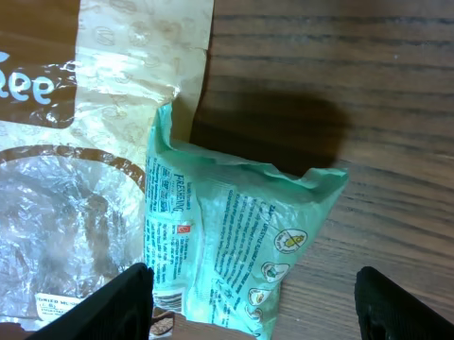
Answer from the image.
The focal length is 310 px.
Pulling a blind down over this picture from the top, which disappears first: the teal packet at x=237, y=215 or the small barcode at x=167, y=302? the teal packet
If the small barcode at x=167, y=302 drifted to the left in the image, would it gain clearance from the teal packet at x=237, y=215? yes
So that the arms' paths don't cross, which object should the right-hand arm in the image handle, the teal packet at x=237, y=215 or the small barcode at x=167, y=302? the teal packet
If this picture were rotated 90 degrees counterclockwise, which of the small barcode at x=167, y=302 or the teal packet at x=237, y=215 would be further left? the teal packet
